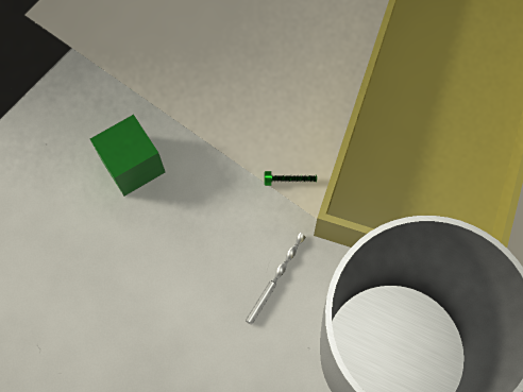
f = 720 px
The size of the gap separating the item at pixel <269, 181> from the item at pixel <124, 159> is 6.4 cm.
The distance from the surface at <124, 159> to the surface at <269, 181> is 9.0 cm.
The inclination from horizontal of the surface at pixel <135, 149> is 0°.
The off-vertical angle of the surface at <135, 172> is 1°.
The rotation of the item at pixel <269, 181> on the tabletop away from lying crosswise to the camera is 0°.
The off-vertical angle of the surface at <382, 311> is 90°.
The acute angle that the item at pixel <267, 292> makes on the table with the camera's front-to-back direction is 33°.
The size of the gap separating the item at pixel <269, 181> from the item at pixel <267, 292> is 3.3 cm.
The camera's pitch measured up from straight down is 21°.
